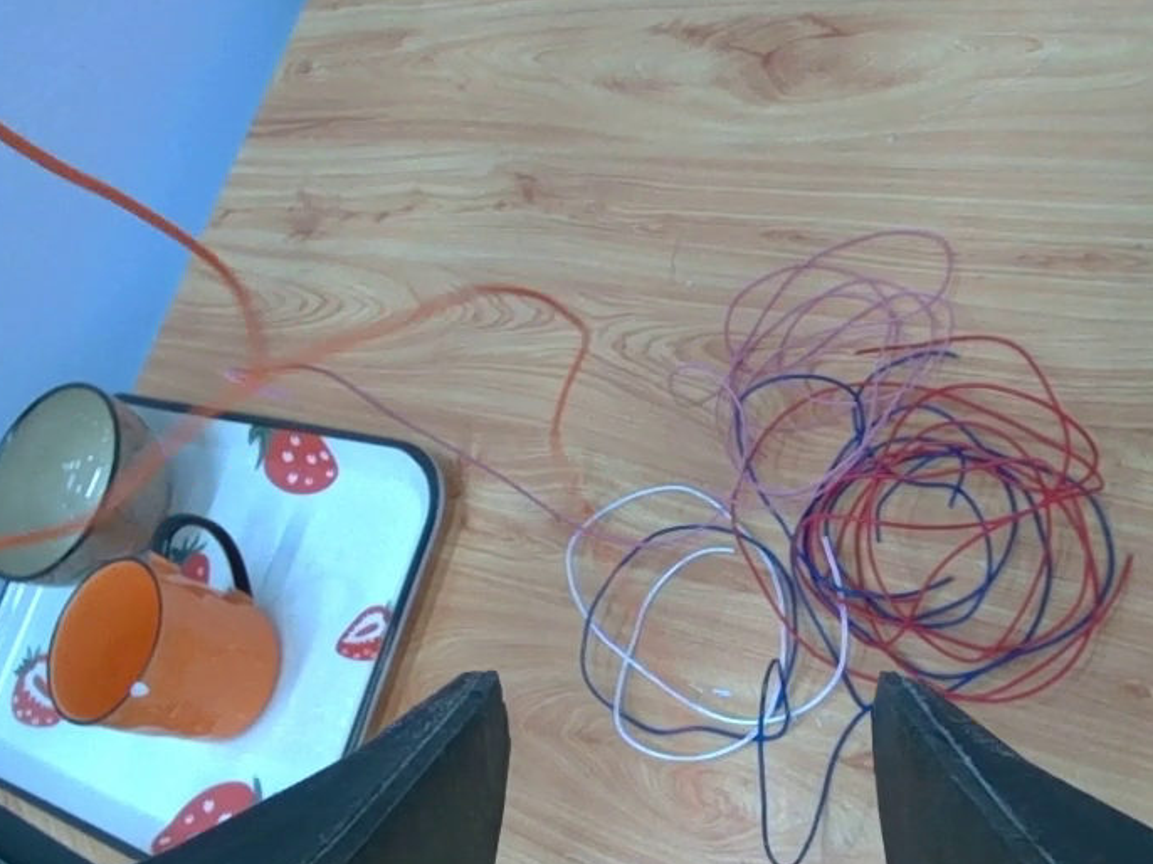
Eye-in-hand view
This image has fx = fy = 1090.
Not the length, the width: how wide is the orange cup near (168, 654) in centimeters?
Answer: I'd put it at 11 cm.
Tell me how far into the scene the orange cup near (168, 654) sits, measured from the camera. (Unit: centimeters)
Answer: 55 cm, roughly.
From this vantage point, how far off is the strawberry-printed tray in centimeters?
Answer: Somewhere near 64 cm.
